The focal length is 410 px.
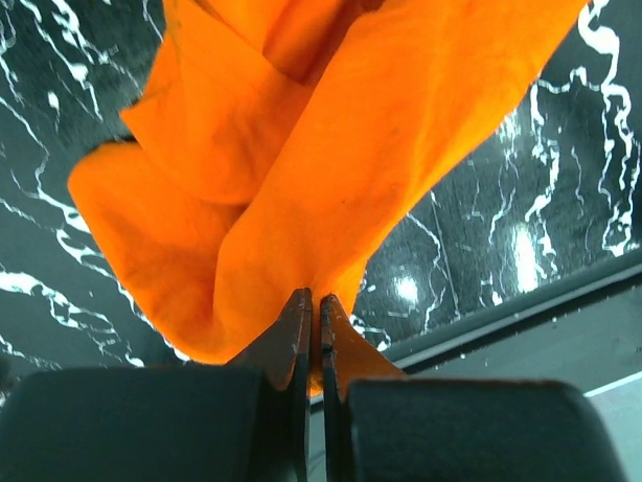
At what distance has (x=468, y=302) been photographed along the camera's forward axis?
327 millimetres

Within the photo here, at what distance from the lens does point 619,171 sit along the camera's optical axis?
28.7cm

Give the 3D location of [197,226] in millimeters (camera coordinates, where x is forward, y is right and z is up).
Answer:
(226, -69, 8)

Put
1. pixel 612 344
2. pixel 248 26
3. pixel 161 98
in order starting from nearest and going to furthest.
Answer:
pixel 248 26 → pixel 161 98 → pixel 612 344

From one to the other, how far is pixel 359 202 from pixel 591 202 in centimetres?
22.8

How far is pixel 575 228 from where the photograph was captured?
30.6cm

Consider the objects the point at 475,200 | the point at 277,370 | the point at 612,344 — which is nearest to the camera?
the point at 277,370

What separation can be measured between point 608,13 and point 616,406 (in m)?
0.286

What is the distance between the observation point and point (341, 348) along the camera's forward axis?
91 mm

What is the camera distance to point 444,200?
0.908ft

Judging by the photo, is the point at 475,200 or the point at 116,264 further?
the point at 475,200

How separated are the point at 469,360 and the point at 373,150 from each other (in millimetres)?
262

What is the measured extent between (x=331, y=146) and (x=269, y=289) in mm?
65

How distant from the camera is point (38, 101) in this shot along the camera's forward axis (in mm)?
211

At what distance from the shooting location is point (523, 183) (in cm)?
28.0

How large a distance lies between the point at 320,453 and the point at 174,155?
1.028 ft

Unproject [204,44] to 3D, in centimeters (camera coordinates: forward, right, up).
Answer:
(18.1, -5.2, 8.8)

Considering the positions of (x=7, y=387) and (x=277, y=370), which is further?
(x=7, y=387)

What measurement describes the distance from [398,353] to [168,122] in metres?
0.251

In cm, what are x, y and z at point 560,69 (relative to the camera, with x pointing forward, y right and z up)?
(24.5, 14.6, 10.4)

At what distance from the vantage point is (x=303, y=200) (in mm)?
165

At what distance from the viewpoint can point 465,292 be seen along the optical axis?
320 millimetres

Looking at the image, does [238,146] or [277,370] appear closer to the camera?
[277,370]
